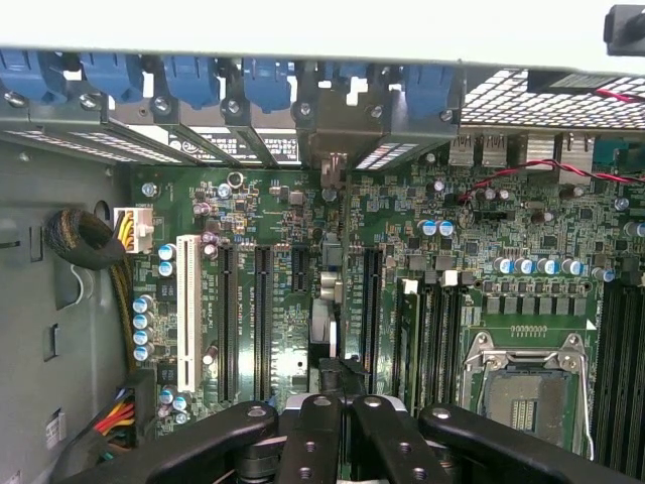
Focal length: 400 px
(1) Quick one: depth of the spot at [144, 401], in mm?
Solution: Around 215 millimeters.
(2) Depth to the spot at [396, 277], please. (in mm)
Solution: It's roughly 228 millimeters from the lens.
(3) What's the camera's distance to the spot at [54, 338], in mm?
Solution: It's roughly 169 millimeters from the lens.
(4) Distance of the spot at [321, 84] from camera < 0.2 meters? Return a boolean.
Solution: true
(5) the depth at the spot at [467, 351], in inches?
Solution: Looks like 9.2 inches.
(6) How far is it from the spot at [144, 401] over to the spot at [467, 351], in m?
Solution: The distance is about 0.185 meters.
